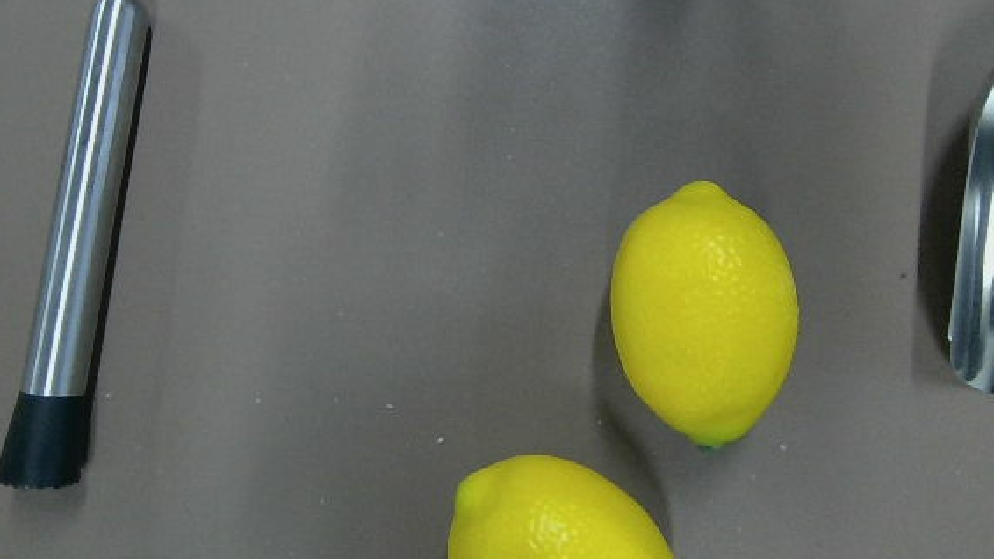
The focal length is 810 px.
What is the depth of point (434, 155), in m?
0.35
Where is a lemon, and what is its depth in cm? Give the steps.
Location: (540, 521)
Edges: (453, 521), (652, 521)
Apparent size = 652 - 453 = 199 px
Real size ≈ 6.9 cm
Depth = focal length × real size / apparent size = 810 × 6.9 / 199 = 28.1 cm
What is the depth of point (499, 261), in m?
0.34
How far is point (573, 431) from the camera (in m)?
0.33
